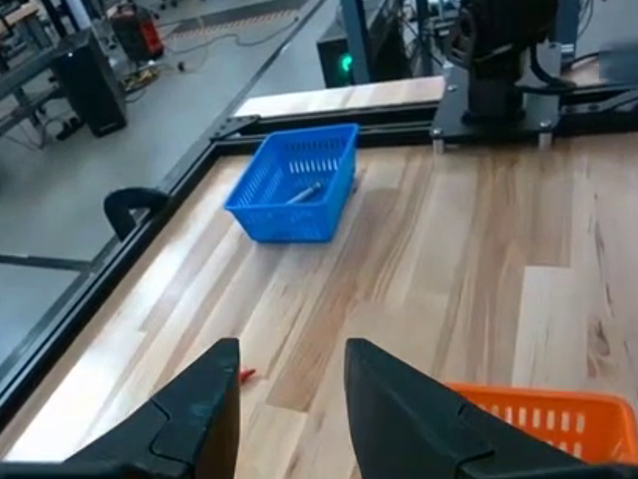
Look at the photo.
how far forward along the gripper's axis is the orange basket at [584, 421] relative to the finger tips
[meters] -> ~0.124 m
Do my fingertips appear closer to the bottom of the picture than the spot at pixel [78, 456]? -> No
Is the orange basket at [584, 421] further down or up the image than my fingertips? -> Down
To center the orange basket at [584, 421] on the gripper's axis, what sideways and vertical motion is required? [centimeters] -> Right by 16.3 cm and down by 10.5 cm
